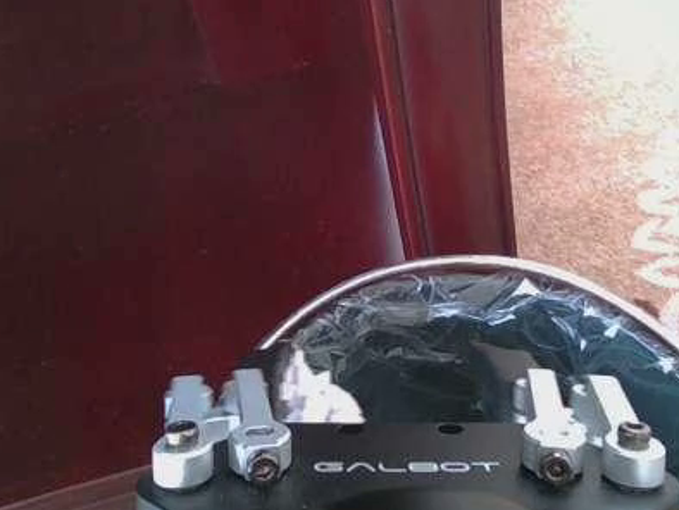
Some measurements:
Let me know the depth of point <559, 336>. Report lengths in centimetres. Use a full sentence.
The distance from the camera to point <559, 336> is 33.3 centimetres.

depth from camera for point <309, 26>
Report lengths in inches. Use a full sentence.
Seen from the camera, point <309, 26> lies at a depth of 28.3 inches.

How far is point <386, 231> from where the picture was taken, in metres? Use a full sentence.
The camera sees point <386, 231> at a depth of 0.589 metres.

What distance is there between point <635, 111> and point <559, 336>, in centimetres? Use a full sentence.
The actual distance between point <635, 111> and point <559, 336> is close to 51.7 centimetres.

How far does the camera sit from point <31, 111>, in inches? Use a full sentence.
The z-distance from the camera to point <31, 111> is 28.3 inches.

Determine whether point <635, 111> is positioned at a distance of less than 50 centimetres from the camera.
no

